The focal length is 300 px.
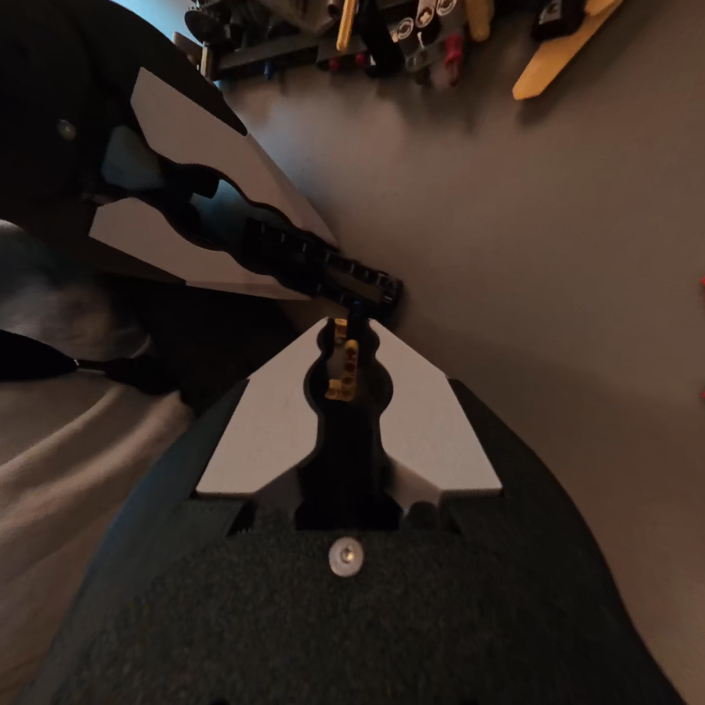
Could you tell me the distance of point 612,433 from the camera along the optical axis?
0.12 meters

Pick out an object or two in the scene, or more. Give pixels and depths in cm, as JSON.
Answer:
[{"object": "blue pin", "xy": [356, 311], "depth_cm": 14.8}]

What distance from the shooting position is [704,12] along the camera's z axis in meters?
0.10

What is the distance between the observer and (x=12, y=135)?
0.11m

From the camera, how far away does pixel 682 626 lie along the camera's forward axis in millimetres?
108

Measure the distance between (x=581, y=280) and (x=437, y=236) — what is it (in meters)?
0.06

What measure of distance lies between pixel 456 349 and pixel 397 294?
4.0cm

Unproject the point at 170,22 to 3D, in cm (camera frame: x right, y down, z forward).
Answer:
(-13.9, -25.3, 22.7)

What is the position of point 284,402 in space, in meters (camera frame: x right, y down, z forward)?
(-0.020, 0.015, 0.086)

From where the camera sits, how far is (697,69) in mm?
97

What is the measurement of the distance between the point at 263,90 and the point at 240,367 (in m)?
0.17

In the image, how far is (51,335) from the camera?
183 millimetres

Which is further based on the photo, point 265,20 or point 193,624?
point 265,20

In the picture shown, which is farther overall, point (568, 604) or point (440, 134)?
point (440, 134)

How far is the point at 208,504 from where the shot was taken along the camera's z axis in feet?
0.20

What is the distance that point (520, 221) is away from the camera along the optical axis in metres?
0.12

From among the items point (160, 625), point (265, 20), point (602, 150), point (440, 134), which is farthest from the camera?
point (265, 20)
